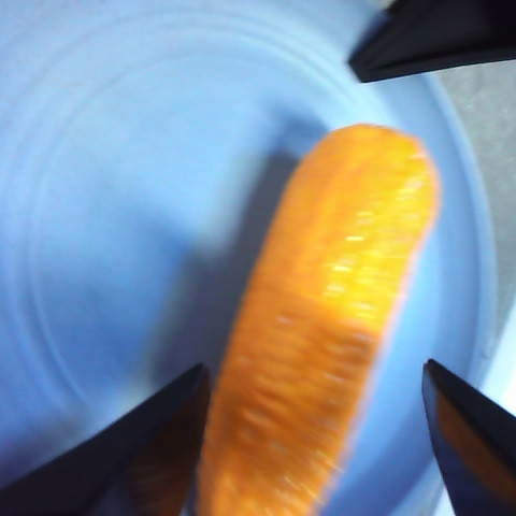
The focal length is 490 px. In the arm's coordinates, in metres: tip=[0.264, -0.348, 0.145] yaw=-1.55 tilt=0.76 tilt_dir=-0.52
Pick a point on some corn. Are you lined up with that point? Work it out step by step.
Corn: pixel (326, 324)
Where the gripper would land, going straight down: (204, 387)
Offset right in the image ~ 0.021 m
Offset up in the image ~ 0.020 m
Image right, in the arm's axes = (cos(yaw), sin(yaw)) = (cos(-1.55), sin(-1.55)) = (0.021, -1.000)
Image up, in the arm's axes = (-sin(yaw), cos(yaw)) = (1.000, 0.021)
Move = offset right * image right + offset up * image up = 0.021 * (0.021, -1.000) + 0.020 * (1.000, 0.021) = (0.020, -0.021) m
New position = tip + move = (0.264, -0.348) + (0.020, -0.021) = (0.284, -0.369) m
Distance to move = sqrt(0.020**2 + (-0.021)**2) = 0.029 m
Lined up (within 0.02 m)? 0.029 >= 0.02, so no
